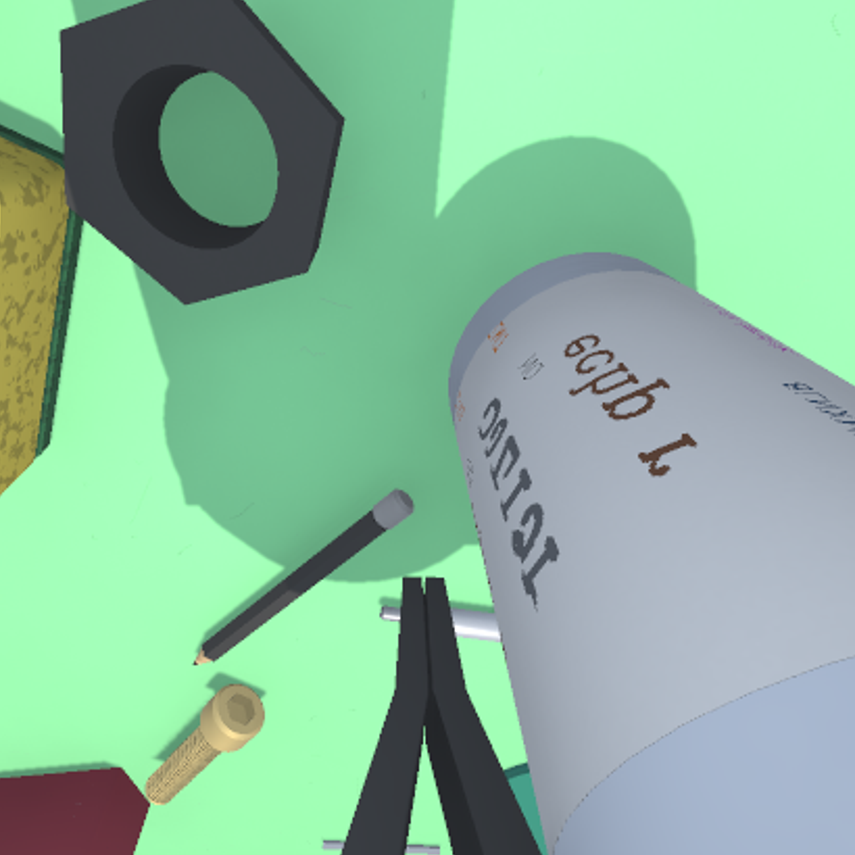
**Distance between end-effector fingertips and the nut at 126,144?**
~10.6 centimeters.

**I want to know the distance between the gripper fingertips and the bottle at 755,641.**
~9.7 centimeters.

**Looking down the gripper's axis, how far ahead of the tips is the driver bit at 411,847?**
~2.0 centimeters.

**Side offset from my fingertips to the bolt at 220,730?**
6.0 centimeters to the left.

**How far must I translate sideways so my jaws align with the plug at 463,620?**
1.4 centimeters to the right.

